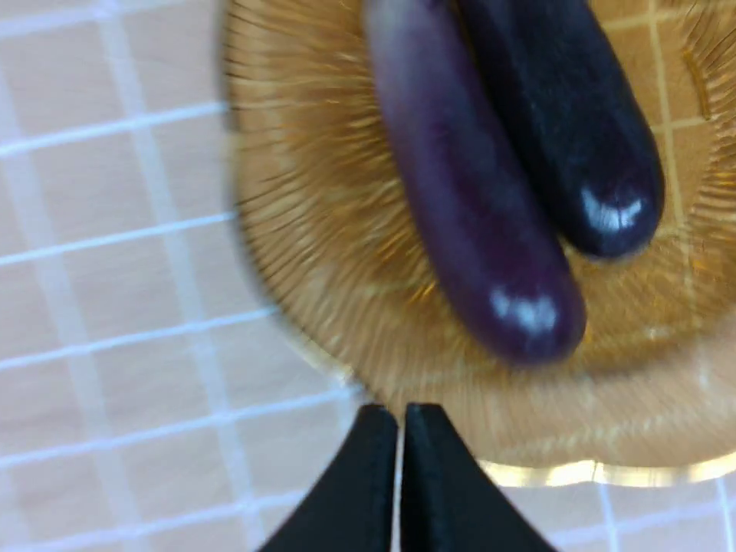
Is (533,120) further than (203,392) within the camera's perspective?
No

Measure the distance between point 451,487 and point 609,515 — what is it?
22.7 cm

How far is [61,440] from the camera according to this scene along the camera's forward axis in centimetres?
28.2

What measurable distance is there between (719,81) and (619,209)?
80mm

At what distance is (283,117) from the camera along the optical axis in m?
0.239

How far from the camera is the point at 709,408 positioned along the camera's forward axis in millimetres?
256

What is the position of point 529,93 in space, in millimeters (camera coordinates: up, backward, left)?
(57, -216, -50)

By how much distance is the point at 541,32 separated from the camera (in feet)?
0.695

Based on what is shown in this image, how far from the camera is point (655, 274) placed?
269 millimetres

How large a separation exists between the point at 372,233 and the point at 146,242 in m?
0.088

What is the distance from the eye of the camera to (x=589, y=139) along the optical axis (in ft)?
0.709

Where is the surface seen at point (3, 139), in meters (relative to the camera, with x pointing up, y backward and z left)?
(0.051, -0.265, 0.136)

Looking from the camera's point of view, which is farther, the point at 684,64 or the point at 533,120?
the point at 684,64

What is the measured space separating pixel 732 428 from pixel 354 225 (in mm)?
157

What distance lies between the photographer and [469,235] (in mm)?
225

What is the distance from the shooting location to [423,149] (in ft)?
0.738

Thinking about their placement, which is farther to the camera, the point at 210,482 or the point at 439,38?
the point at 210,482

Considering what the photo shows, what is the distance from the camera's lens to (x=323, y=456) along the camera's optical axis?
0.925 feet

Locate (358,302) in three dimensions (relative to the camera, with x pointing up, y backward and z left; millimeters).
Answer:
(-10, -253, 3)

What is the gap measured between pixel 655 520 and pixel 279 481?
0.155 metres

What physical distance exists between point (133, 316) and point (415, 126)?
0.442ft
